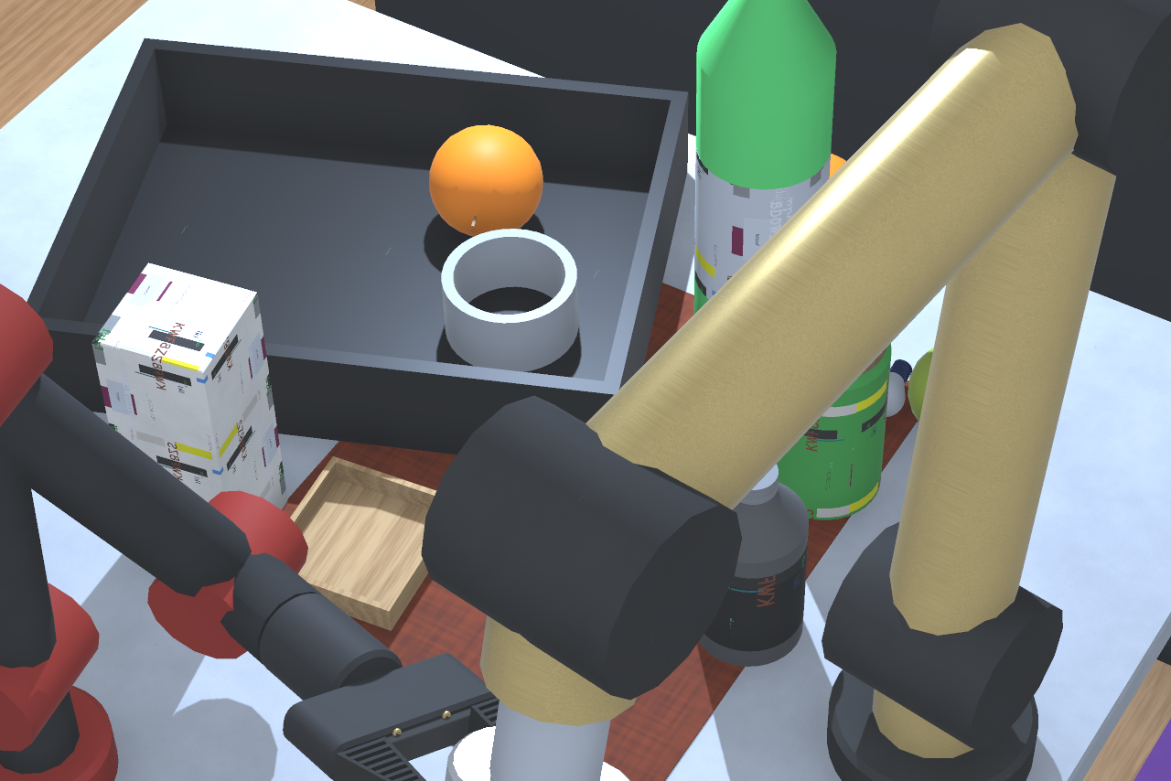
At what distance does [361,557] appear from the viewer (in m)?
1.79

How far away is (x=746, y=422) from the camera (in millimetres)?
1215

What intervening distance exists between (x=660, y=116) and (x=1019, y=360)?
0.61 meters

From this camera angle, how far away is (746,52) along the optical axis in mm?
1736

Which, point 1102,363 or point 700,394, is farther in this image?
point 1102,363

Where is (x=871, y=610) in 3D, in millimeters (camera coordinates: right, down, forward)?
(161, 124, 1581)

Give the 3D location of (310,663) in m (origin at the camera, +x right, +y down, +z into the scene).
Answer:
(-0.154, 0.153, 1.573)

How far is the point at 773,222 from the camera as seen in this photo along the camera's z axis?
1819 mm

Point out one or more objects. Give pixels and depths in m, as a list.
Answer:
- bottle (764,579): 1.668 m
- tray (364,540): 1.801 m

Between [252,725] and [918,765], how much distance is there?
0.40m

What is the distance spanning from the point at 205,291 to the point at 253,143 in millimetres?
397

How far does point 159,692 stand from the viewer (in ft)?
5.66

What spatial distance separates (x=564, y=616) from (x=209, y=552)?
1.579 feet

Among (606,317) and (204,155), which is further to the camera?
(204,155)

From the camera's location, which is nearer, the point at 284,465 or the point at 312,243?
the point at 284,465

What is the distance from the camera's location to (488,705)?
1.56 meters

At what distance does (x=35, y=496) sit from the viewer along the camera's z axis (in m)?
1.84

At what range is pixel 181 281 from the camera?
5.572 ft
